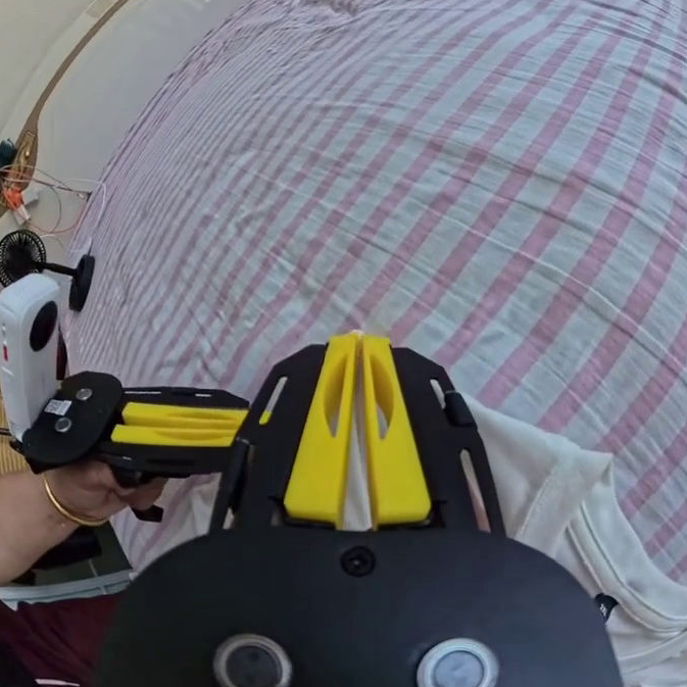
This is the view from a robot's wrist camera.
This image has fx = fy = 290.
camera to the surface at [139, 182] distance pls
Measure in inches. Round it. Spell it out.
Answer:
Twenty-five inches.
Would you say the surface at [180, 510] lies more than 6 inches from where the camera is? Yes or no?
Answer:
Yes.
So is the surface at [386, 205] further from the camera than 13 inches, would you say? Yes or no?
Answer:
No.
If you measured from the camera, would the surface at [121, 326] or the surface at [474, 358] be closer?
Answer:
The surface at [474, 358].
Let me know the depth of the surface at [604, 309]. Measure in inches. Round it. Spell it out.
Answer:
Six inches.
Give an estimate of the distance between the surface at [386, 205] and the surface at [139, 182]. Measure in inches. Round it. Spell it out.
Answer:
Thirty-three inches.
